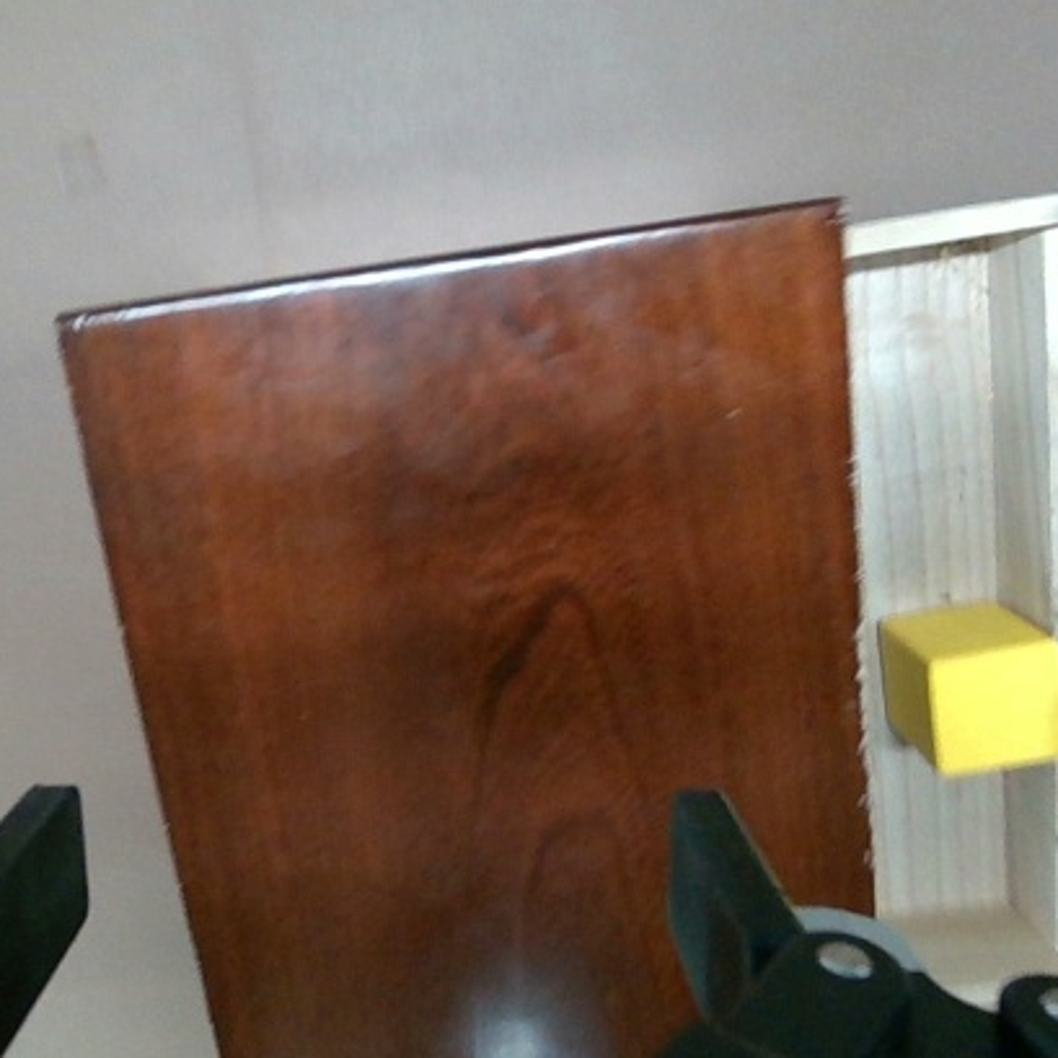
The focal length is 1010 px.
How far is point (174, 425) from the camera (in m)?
0.341
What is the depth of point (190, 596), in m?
0.355
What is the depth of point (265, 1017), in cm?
39.3
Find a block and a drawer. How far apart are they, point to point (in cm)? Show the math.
Block: at (971, 686), depth: about 38.4 cm
Drawer: at (976, 430), depth: about 40.9 cm
Offset in the image plane: about 10.2 cm
Depth offset = 40.9 - 38.4 = 2.5 cm
Total distance = sqrt(offset in the image plane^2 + depth offset^2) = sqrt(10.2^2 + 2.5^2) = 10.5 cm
